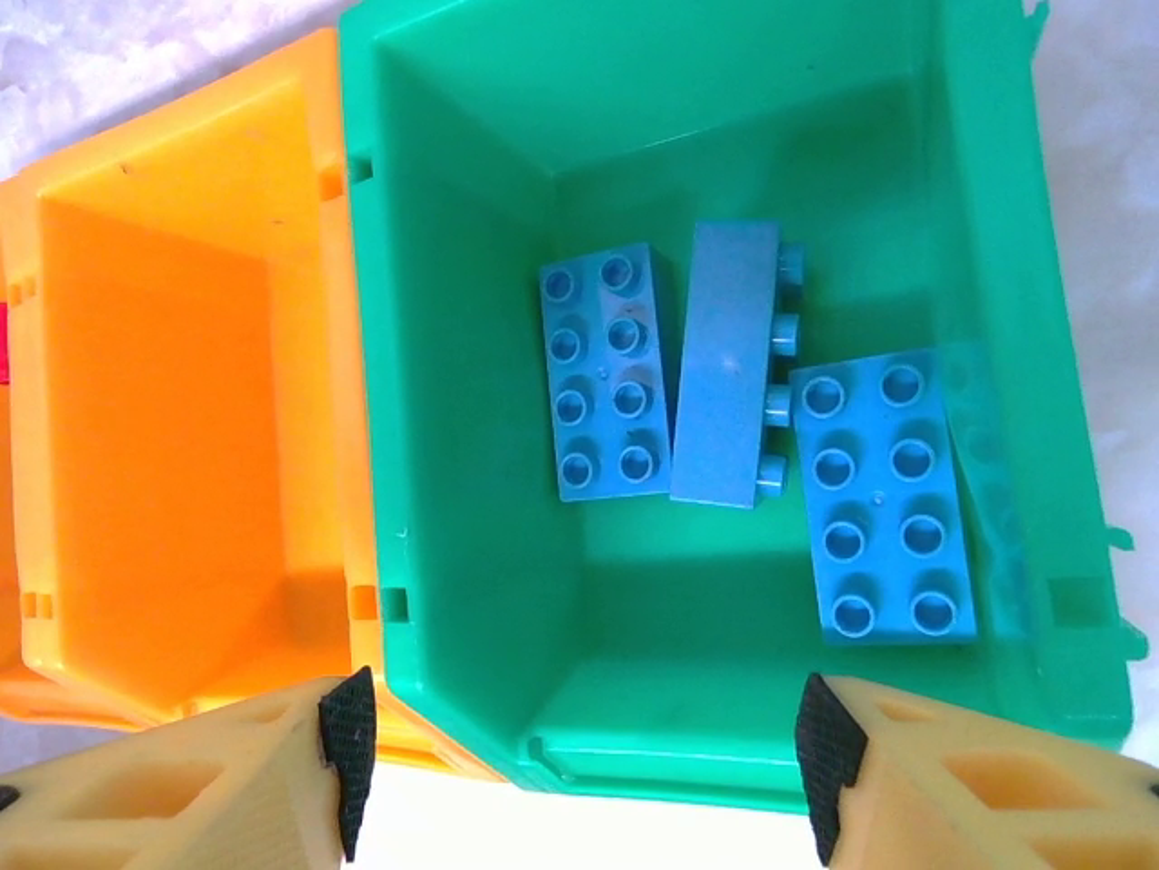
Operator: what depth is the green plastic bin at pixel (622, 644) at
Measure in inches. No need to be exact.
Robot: 8
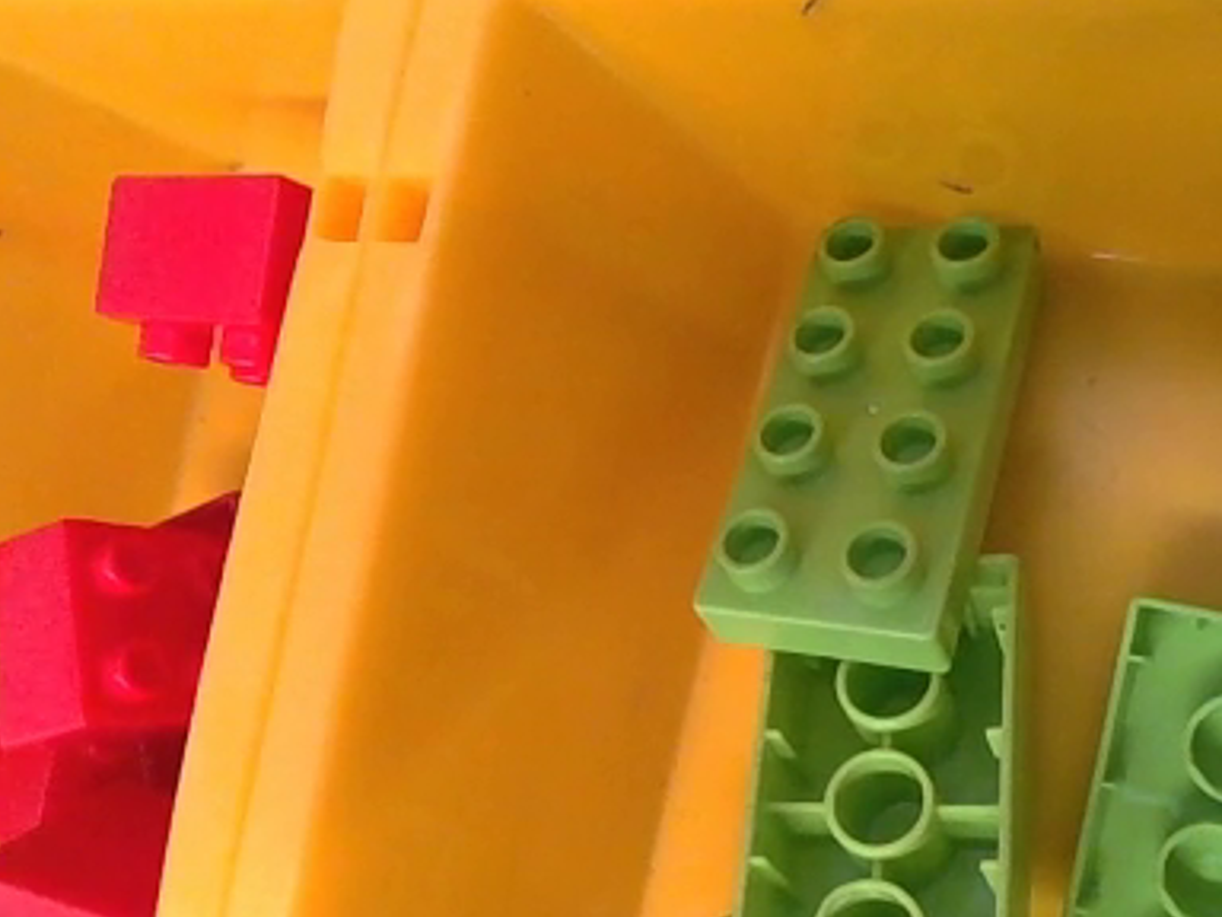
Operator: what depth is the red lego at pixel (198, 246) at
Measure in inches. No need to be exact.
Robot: 6
